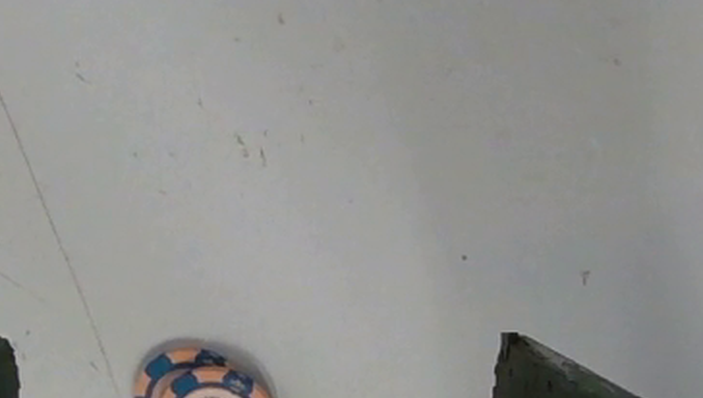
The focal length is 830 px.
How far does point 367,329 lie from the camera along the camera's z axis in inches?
10.02

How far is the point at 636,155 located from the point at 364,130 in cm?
7.4

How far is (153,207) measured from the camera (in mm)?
251

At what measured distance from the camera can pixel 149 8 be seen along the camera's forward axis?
23.8 centimetres

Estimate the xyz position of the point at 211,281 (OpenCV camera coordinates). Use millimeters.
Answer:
(-44, 26, 255)

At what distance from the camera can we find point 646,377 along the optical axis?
0.824 feet

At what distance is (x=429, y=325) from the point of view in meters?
0.253

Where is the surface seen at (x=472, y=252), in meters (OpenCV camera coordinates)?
(0.034, 0.016, 0.246)

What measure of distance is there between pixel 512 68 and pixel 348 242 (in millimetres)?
67

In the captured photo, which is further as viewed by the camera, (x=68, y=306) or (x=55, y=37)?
(x=68, y=306)

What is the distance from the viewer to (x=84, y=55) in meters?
0.242

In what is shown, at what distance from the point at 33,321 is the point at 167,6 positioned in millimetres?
112

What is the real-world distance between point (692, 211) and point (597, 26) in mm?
57

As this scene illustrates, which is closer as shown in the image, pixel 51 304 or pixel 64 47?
pixel 64 47

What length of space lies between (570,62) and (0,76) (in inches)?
6.49

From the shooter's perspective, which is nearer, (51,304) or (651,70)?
(651,70)

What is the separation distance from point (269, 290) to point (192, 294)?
25mm

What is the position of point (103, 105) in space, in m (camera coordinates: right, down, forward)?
(-0.075, -0.028, 0.245)

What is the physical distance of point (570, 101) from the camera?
0.770 feet

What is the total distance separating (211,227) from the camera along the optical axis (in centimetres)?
25.1

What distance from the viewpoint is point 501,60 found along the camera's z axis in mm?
233
